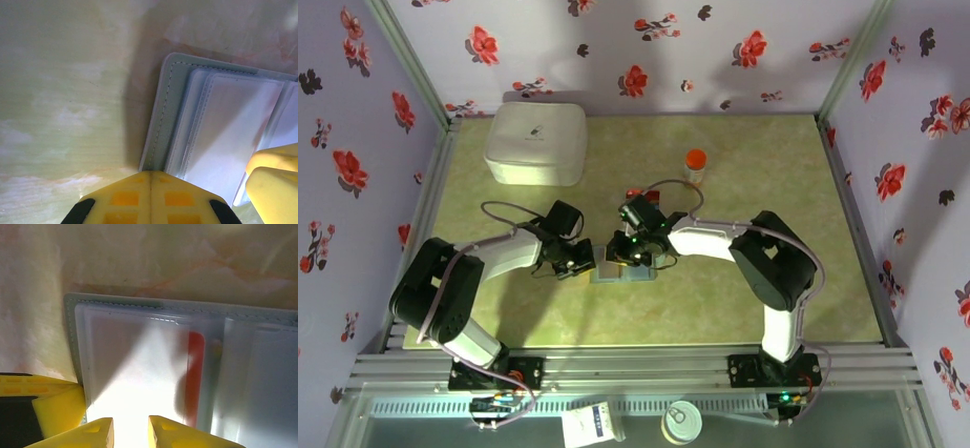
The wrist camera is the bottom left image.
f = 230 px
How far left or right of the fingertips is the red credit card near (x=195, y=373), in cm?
Maybe 2.4 centimetres right.
